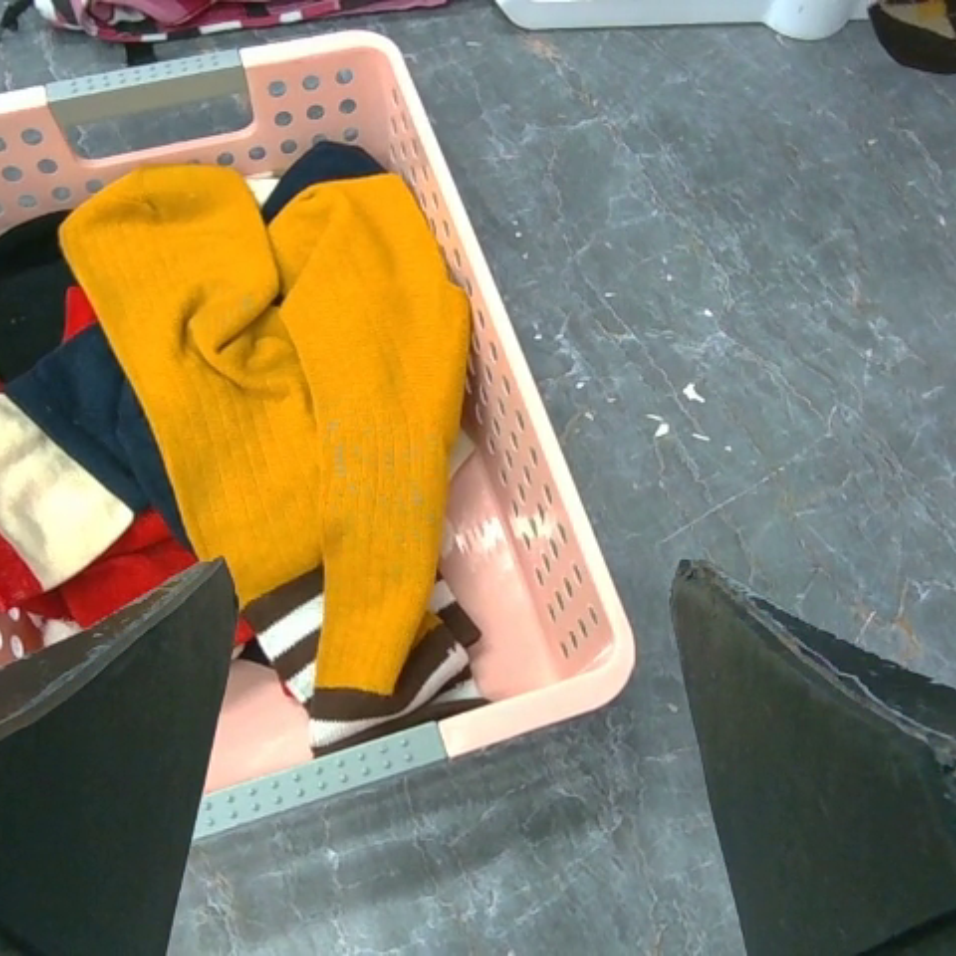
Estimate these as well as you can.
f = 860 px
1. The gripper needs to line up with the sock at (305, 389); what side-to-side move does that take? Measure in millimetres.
60 to the left
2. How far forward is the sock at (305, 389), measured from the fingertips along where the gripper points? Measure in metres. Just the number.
0.159
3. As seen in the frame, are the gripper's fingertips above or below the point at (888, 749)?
above
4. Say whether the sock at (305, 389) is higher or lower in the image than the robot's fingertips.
higher
